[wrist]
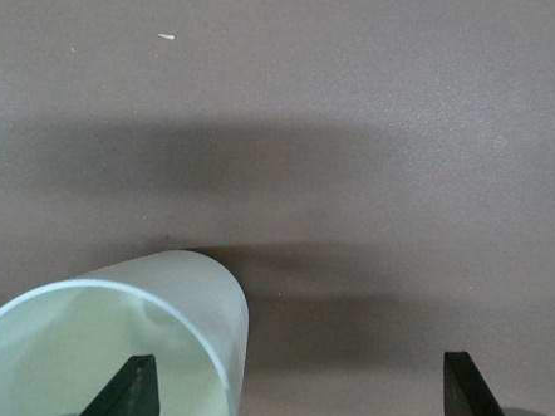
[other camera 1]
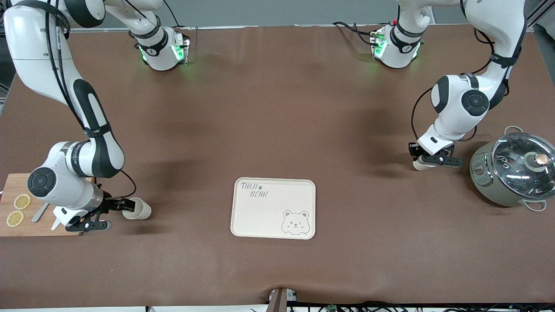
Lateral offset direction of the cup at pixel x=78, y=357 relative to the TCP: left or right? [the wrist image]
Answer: Hmm, left.
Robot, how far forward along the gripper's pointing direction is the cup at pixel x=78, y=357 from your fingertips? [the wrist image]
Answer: 12 mm or so.
